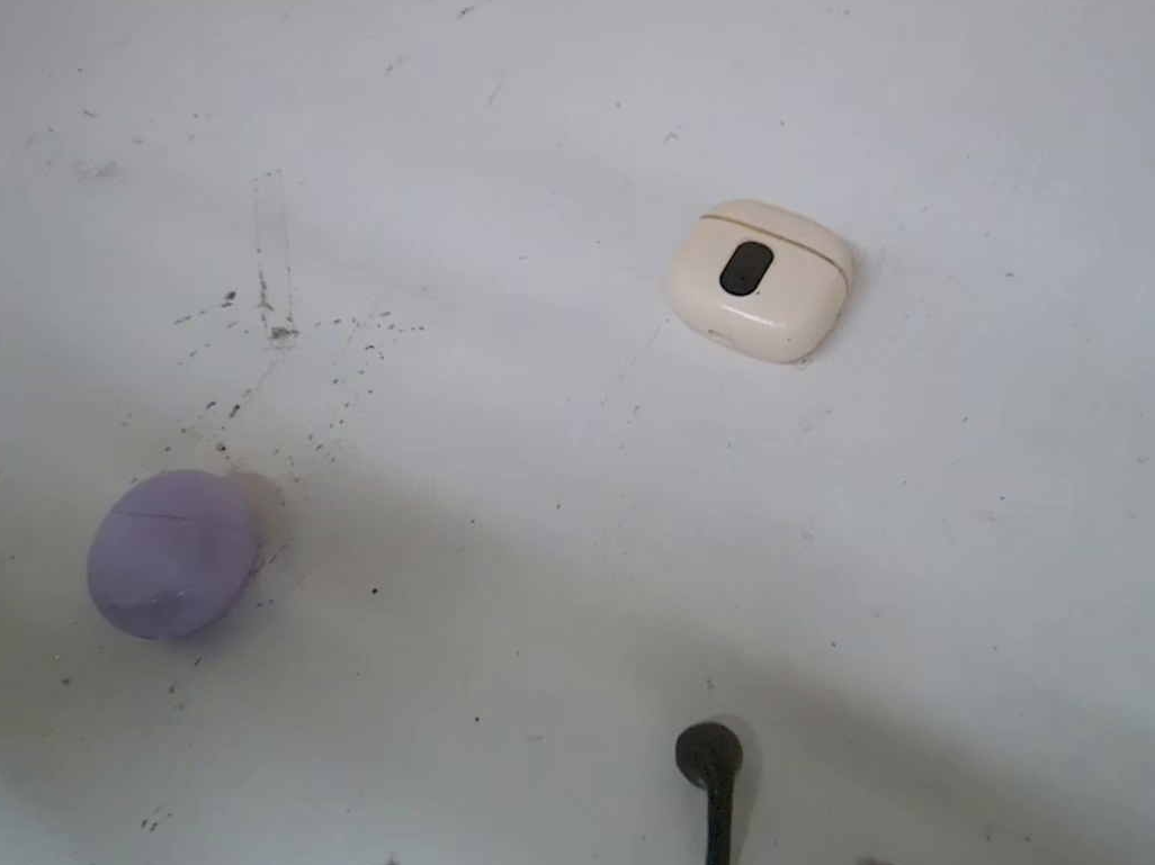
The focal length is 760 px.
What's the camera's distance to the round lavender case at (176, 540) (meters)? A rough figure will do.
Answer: That's 0.22 m.
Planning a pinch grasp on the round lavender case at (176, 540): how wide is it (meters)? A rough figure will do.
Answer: I'd estimate 0.05 m.
